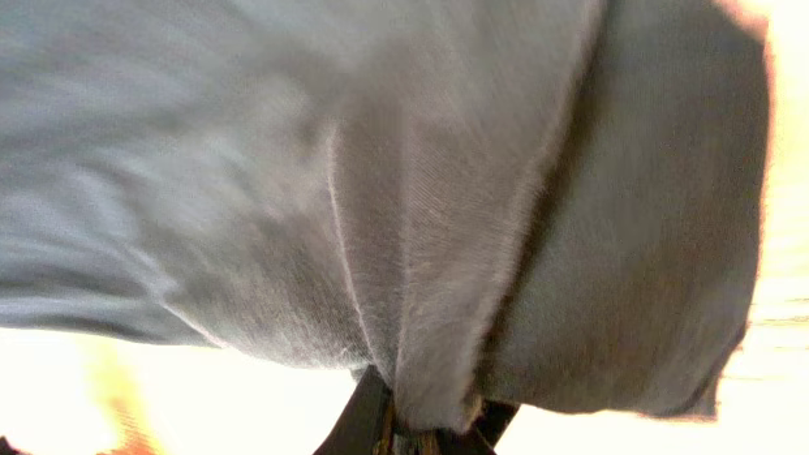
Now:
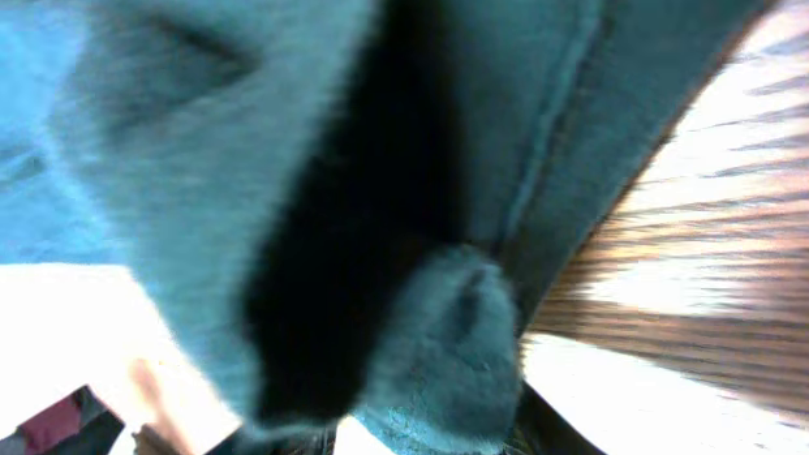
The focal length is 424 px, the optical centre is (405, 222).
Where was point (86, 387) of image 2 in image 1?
[7, 439]
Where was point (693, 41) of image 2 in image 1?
[598, 61]
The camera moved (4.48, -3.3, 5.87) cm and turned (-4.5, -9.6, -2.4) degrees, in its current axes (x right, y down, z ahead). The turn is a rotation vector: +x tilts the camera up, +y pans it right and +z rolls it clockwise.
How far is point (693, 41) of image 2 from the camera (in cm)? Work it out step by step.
In image 1: (598, 61)
Lens distortion: small
With the camera's turn undone = (598, 61) rotated by (4.5, 9.6, 2.4) degrees = (710, 14)
Parallax in y = 14 − 41 = -27 px
Pixels from centre = 14 − 222 = -208 px
Depth = (focal length × move down − pixels from centre × move ahead) ÷ parallax = (424 × (-3.3) − (-208) × 5.87) ÷ (-27) = (-1399.2 − (-1220.96)) ÷ (-27) = -178.24 ÷ (-27) = 6.6 cm
